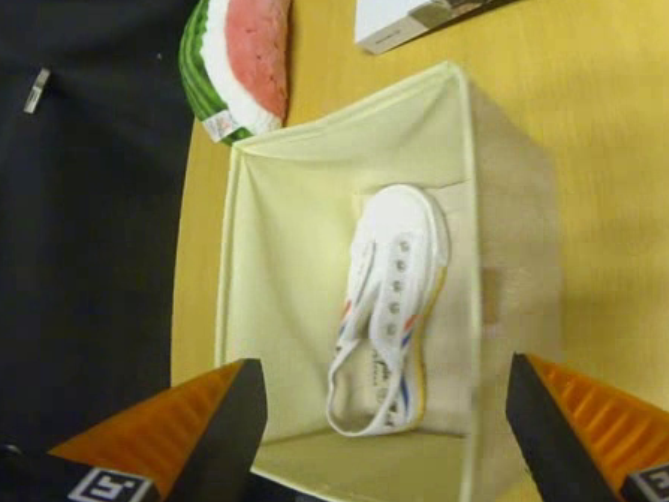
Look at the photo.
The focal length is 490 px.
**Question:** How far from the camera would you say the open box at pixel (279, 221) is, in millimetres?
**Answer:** Measured from the camera, the open box at pixel (279, 221) is 386 mm away.

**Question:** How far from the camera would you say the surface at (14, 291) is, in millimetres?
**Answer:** Measured from the camera, the surface at (14, 291) is 912 mm away.

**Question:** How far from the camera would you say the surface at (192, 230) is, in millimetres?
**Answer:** Measured from the camera, the surface at (192, 230) is 778 mm away.

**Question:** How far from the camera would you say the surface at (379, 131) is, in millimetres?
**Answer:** Measured from the camera, the surface at (379, 131) is 314 mm away.

